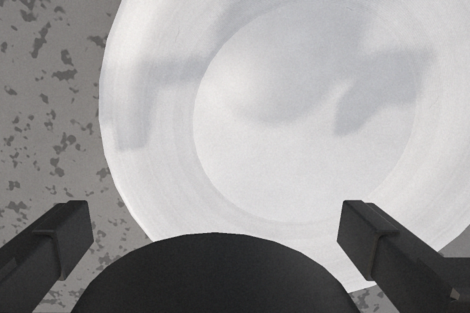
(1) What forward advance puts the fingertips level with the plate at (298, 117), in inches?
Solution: 2.7 inches.
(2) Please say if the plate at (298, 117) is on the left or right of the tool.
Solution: Right.
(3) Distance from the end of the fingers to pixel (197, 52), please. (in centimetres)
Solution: 10.1 centimetres.
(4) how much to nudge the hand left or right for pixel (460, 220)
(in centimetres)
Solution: Right 16.3 centimetres.
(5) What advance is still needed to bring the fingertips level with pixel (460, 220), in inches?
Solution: 2.0 inches.
